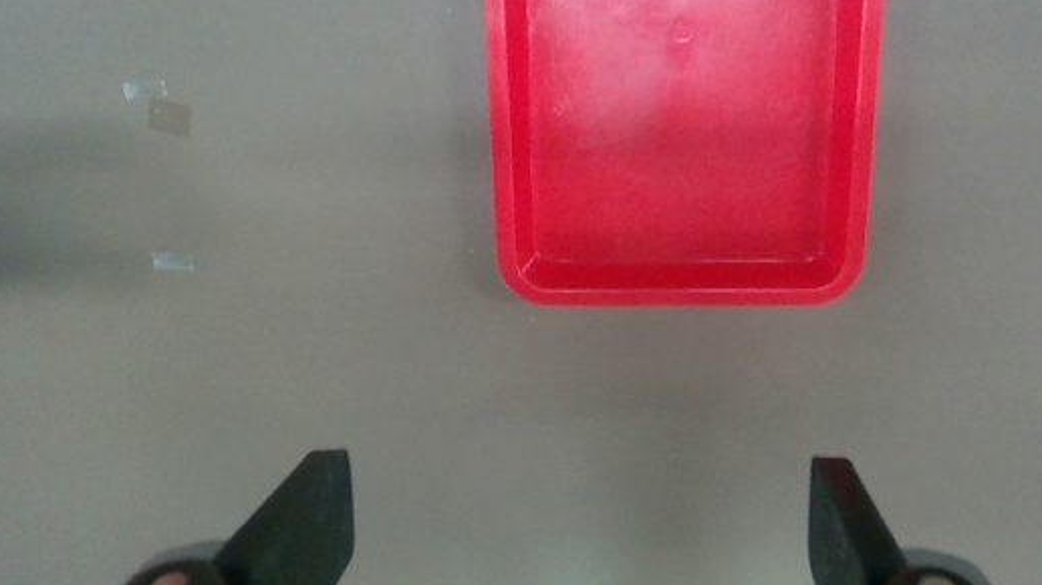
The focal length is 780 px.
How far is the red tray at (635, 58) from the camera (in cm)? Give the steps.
True size ≈ 26.3 cm
Edge pixels: (490, 58), (877, 58)
Apparent size = 877 - 490 = 387 px
Depth = focal length × true size / apparent size = 780 × 26.3 / 387 = 53.0 cm
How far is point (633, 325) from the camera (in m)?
0.607
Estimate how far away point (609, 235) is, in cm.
58.7
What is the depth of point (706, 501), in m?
0.646
